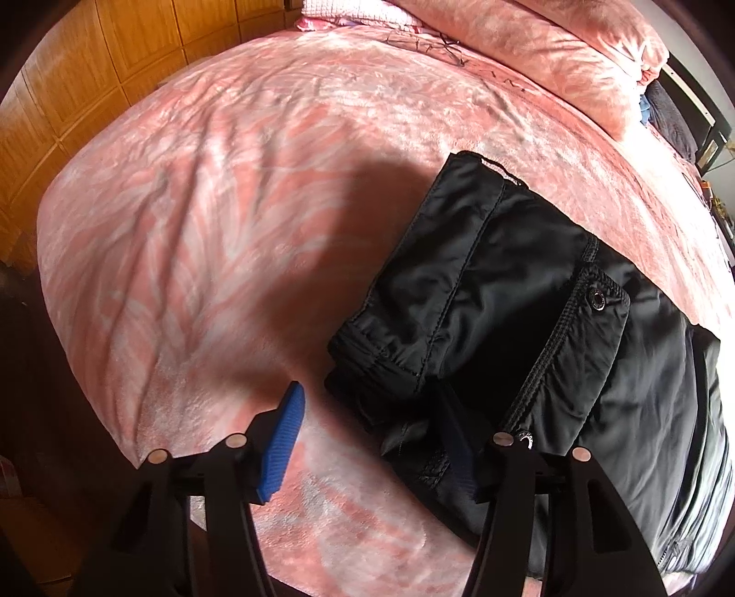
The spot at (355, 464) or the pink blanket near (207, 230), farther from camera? pink blanket near (207, 230)
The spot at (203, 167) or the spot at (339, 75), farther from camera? spot at (339, 75)
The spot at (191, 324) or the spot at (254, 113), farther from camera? spot at (254, 113)
